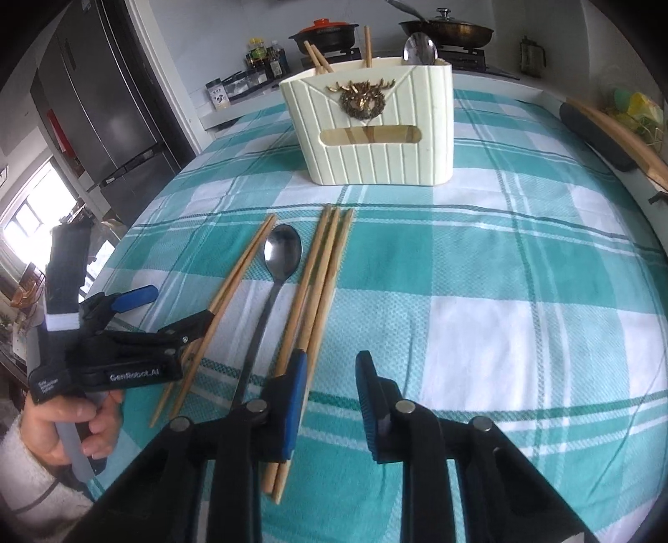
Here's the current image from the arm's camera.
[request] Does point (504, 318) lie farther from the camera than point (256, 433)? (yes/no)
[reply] Yes.
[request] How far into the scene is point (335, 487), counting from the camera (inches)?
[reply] 4.3 inches.
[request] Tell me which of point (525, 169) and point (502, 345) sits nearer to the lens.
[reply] Point (502, 345).
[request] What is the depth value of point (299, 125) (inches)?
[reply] 8.4 inches.
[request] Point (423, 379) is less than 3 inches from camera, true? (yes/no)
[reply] No.
